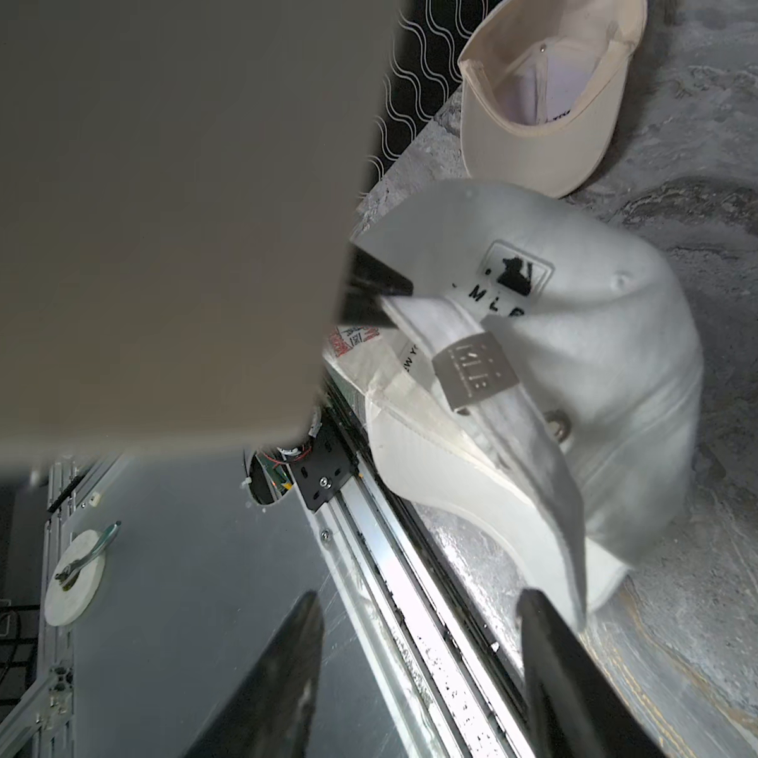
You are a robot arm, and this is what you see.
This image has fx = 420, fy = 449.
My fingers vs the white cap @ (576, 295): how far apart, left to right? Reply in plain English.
For the white cap @ (576, 295): 2.3 inches to the right.
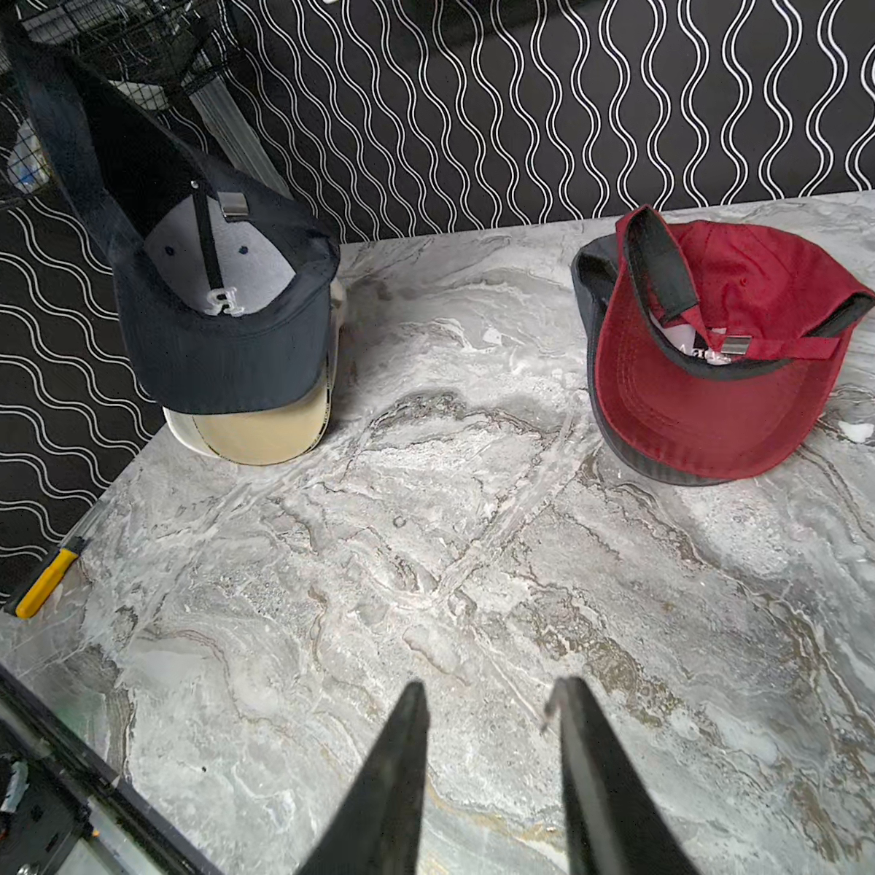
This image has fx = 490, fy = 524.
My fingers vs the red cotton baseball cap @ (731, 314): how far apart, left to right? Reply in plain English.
For the red cotton baseball cap @ (731, 314): 7.9 inches to the right.
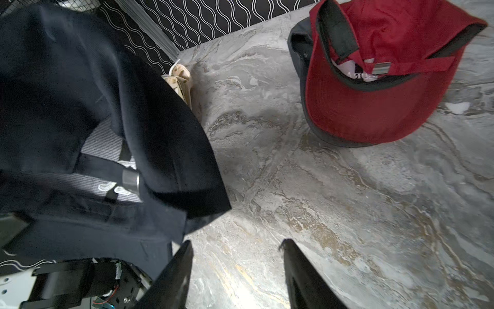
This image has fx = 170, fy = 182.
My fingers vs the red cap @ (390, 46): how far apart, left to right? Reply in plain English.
For the red cap @ (390, 46): 9.3 inches to the right.
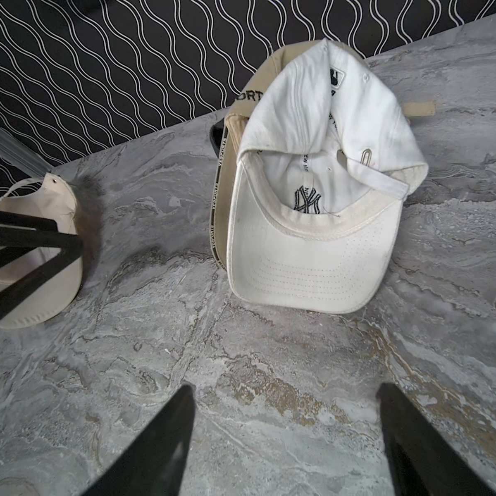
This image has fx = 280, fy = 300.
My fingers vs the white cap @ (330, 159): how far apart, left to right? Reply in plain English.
For the white cap @ (330, 159): 1.9 inches to the right.
